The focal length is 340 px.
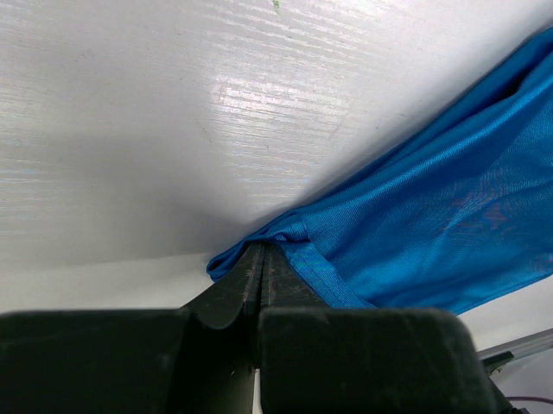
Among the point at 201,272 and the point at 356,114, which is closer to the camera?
the point at 356,114

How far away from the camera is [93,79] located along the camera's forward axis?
8.7 centimetres

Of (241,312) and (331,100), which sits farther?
(331,100)

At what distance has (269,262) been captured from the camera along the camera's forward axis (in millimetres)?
115

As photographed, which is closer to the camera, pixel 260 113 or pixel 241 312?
pixel 241 312

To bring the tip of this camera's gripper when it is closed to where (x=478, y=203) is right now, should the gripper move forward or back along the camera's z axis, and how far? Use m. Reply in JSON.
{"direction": "forward", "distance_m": 0.040}

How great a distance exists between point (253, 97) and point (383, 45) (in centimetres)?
4.6

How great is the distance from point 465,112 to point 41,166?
0.514 feet

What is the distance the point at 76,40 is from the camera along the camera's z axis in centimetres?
8.0

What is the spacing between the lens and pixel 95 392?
3.0 cm

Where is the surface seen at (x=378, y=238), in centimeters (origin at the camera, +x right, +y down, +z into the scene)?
(5.1, 1.4, 17.4)

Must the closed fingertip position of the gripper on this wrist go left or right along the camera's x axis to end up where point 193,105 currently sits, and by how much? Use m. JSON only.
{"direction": "left", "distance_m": 0.020}

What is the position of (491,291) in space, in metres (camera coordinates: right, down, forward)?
(0.178, 0.067, 0.281)

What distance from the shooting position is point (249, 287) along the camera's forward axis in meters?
0.09

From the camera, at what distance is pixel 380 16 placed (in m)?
0.10

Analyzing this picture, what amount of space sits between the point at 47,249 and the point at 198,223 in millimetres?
52

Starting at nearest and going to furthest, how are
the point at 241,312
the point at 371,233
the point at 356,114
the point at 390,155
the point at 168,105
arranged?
1. the point at 241,312
2. the point at 168,105
3. the point at 356,114
4. the point at 390,155
5. the point at 371,233

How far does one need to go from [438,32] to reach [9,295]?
17.9 cm

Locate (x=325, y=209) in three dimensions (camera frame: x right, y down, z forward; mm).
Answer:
(20, -1, 145)

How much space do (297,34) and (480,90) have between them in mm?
87

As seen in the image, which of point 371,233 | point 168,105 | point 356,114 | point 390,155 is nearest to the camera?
point 168,105

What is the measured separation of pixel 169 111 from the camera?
100 mm

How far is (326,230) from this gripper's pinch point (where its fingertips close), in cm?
2.8

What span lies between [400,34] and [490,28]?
0.04 m

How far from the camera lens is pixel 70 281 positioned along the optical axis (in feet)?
0.42

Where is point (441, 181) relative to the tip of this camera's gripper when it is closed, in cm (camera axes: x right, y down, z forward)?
(8.4, -3.1, 1.2)

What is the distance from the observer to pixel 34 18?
0.07 meters
